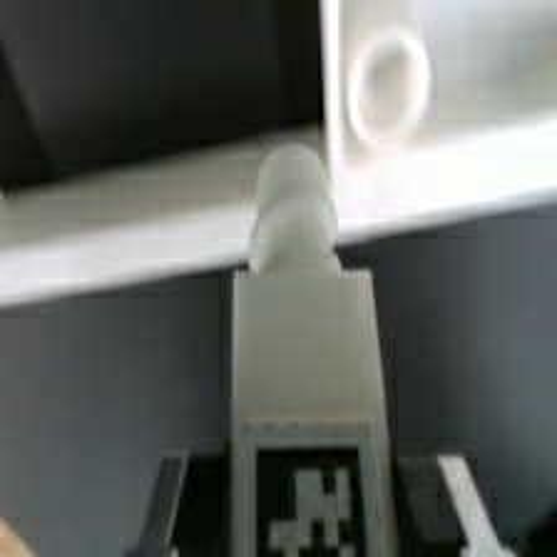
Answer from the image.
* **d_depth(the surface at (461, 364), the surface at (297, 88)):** 94 mm
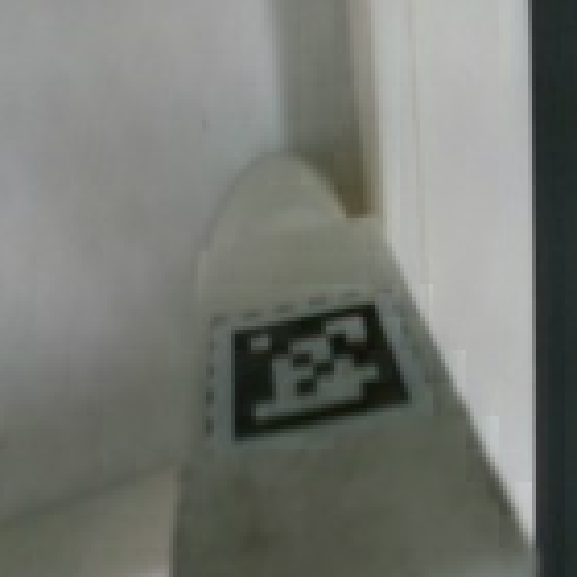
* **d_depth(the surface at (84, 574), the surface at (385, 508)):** 71 mm
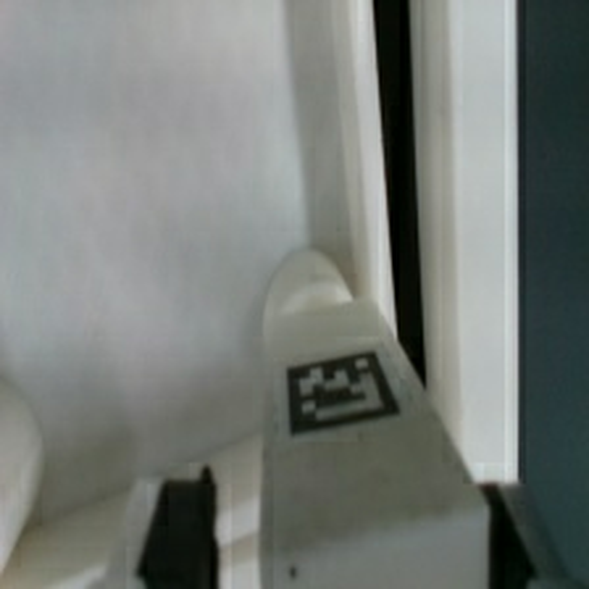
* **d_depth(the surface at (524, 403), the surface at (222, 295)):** 24 mm
